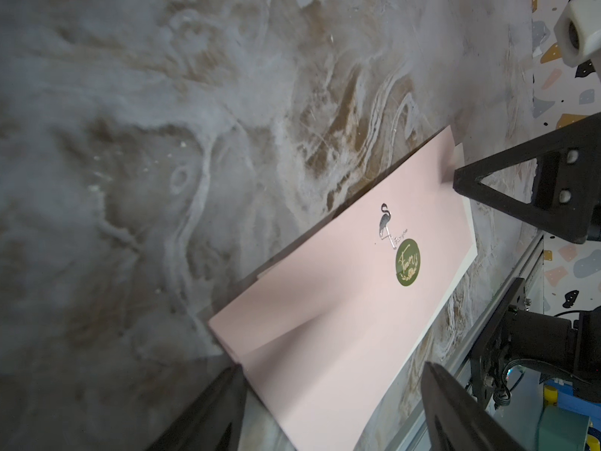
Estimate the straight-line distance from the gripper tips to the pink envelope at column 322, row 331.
The pink envelope is 3.1 centimetres away.
